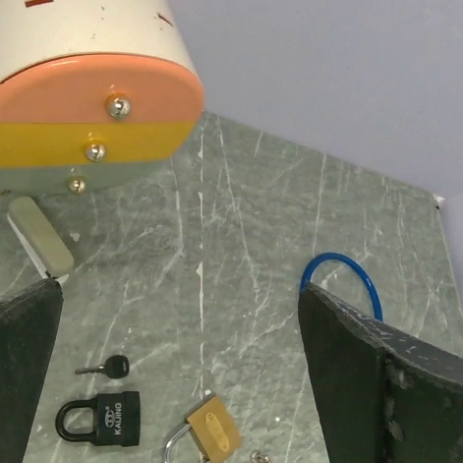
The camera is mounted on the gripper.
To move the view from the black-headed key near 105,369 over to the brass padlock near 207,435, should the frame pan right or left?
Right.

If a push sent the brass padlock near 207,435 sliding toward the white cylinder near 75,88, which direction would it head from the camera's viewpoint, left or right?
Left.

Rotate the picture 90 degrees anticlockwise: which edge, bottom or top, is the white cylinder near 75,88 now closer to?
Bottom.

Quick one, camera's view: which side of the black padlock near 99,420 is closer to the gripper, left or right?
Right.

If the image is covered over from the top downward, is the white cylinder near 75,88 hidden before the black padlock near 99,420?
Yes.

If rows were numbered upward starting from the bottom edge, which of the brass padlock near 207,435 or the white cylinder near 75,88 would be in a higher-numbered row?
The white cylinder.

